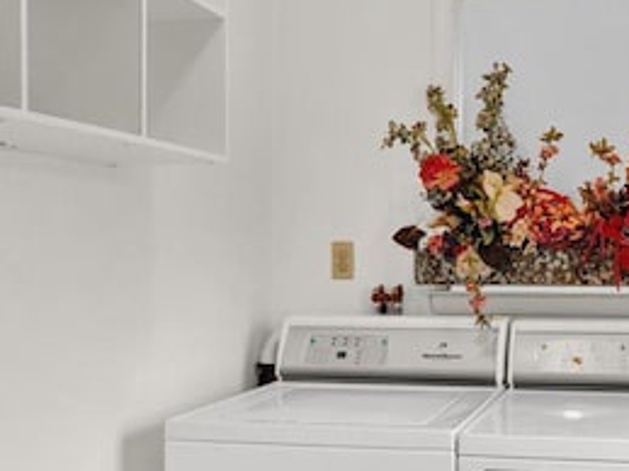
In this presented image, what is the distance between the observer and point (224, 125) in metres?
2.01

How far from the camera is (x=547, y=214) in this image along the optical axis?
2285mm

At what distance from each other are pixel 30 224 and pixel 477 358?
47.7 inches

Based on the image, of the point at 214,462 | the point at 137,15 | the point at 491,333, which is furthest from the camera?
the point at 491,333

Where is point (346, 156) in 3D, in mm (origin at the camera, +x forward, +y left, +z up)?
(2999, -99, 235)

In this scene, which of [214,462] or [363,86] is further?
[363,86]

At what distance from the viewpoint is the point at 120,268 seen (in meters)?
2.21

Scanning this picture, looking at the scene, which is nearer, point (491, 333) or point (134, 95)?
point (134, 95)

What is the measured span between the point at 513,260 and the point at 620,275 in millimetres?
350

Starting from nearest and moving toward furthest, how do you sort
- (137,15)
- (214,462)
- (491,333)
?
(137,15) < (214,462) < (491,333)

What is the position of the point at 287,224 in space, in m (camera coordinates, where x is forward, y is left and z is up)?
(3.03, 0.08, 0.03)

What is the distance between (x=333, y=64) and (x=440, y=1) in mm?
370

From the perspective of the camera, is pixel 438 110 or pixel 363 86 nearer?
pixel 438 110

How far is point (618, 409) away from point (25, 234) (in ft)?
4.38

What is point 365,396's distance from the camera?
96.7 inches

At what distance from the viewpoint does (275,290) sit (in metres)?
3.02

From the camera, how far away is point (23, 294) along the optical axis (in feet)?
6.25

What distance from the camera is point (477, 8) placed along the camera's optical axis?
2.94 m

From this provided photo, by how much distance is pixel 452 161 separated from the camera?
232 centimetres

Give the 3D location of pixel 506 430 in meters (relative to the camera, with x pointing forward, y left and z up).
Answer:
(1.99, -0.40, -0.40)

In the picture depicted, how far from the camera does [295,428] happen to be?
206 centimetres

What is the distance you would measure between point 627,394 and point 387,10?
1333 mm

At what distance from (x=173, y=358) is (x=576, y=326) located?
1.04 m
